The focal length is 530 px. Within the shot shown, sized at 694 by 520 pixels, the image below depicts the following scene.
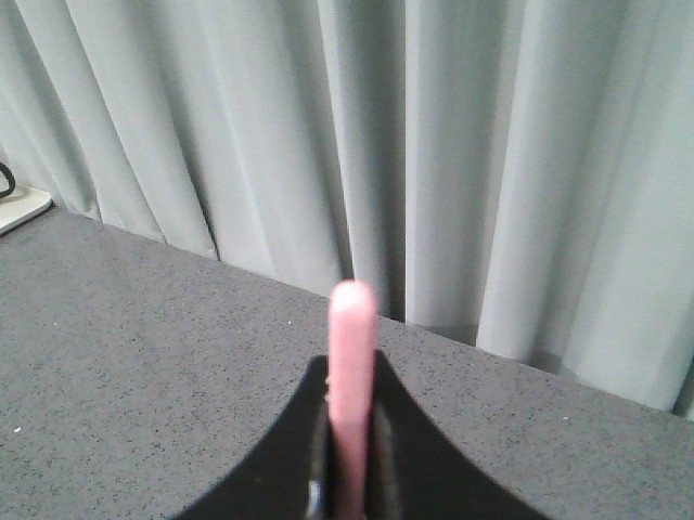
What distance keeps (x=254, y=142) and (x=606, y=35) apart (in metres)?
0.34

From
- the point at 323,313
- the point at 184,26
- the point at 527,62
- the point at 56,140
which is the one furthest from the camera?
the point at 56,140

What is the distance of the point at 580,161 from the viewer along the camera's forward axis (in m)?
0.45

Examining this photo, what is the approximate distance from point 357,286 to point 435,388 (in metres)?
0.48

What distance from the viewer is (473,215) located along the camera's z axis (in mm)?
538

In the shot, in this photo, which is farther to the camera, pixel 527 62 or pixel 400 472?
pixel 527 62

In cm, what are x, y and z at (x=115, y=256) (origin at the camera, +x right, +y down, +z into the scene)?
(-32.1, 1.2, 75.6)

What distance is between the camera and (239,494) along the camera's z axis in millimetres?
65

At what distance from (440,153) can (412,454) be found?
440 millimetres

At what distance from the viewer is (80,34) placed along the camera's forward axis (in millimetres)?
591

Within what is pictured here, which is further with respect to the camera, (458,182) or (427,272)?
(427,272)

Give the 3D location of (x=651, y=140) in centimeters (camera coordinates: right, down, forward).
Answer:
(23.1, -8.1, 40.5)

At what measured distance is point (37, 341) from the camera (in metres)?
0.62

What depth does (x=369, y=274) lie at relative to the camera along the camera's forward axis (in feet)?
2.00

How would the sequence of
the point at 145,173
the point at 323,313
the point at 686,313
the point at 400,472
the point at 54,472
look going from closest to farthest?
the point at 400,472, the point at 686,313, the point at 54,472, the point at 323,313, the point at 145,173

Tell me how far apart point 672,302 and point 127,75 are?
579 millimetres

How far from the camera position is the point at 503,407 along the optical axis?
1.674 ft

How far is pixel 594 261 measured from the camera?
1.629 feet

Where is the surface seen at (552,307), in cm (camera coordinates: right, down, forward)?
(21.3, 6.1, 54.8)

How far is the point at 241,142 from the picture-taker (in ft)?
1.88

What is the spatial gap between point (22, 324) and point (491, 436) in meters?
0.55

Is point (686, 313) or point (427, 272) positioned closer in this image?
point (686, 313)

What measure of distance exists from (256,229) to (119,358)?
21.2 cm
